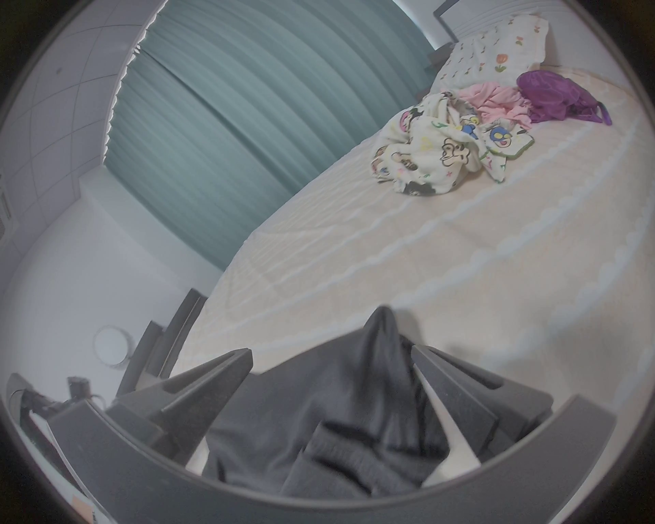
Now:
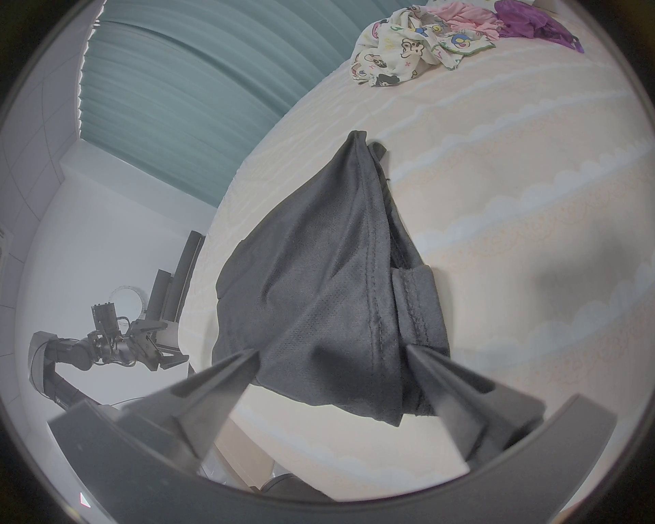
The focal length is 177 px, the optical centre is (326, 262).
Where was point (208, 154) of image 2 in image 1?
[219, 217]
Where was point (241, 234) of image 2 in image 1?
[237, 343]
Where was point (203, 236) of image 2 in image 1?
[202, 298]
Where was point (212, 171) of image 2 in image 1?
[221, 234]
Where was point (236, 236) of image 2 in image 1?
[233, 340]
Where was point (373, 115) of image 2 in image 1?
[407, 243]
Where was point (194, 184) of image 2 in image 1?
[202, 243]
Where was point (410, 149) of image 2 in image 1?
[471, 335]
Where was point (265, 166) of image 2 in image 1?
[272, 257]
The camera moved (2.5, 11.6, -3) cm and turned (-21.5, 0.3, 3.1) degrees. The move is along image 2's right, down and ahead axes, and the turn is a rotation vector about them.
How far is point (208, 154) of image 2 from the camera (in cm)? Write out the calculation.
Match in image 1: (219, 217)
Lens distortion: too large to triangulate
Estimated depth ≈ 151.6 cm
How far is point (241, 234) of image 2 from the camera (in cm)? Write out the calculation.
Match in image 1: (237, 343)
Lens distortion: too large to triangulate
Estimated depth ≈ 40.6 cm
